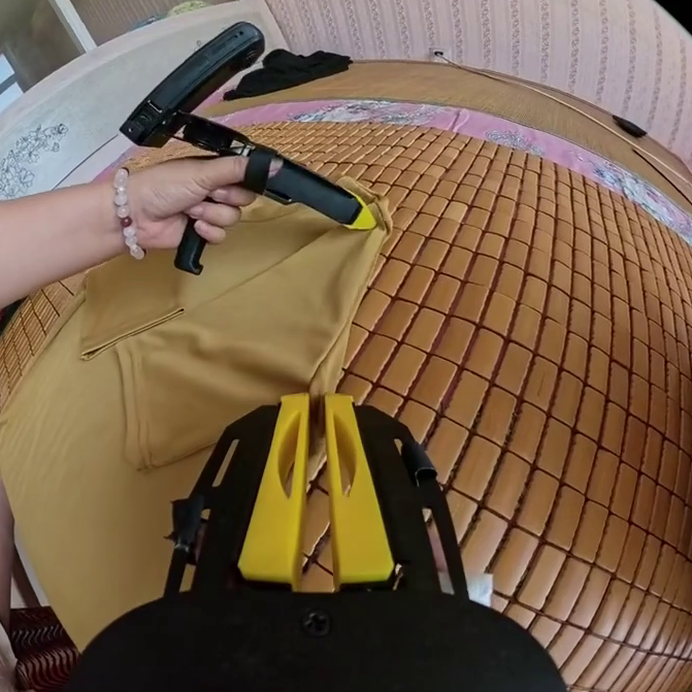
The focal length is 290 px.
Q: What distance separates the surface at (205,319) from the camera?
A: The surface at (205,319) sits about 23.5cm away.
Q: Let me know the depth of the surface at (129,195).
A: Estimated at 15.9cm.
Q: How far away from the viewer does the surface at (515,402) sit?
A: About 16.4cm.
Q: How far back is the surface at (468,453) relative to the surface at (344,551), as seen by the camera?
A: Approximately 9.6cm.
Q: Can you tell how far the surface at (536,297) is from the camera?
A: I'd estimate 20.3cm.
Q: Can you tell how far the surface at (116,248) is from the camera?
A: The depth is 17.8cm.
